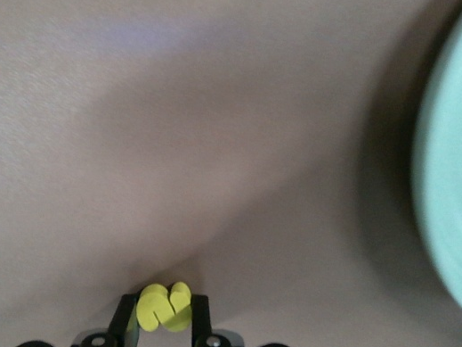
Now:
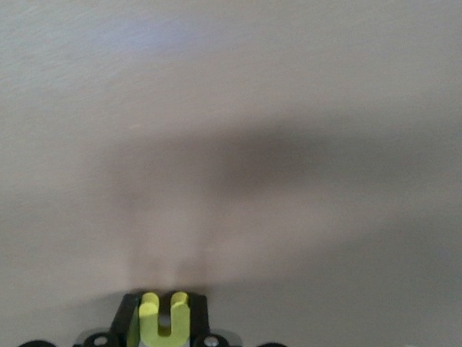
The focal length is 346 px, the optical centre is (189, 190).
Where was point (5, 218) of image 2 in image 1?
out of view
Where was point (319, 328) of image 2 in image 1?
out of view
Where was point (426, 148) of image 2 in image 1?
[304, 277]
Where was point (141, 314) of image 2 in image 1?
moved
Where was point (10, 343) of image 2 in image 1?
out of view
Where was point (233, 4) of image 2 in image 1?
[96, 240]
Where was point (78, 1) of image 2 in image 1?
out of view
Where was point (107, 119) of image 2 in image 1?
out of view
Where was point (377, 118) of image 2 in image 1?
[253, 272]
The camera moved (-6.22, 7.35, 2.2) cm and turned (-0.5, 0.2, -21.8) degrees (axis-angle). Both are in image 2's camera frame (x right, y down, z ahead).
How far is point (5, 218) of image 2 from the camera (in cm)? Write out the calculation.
Match in image 1: out of view, so can't triangulate
Estimated depth ≈ 15.3 cm
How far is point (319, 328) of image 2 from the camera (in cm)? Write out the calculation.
Match in image 1: out of view, so can't triangulate
Estimated depth ≈ 16.3 cm
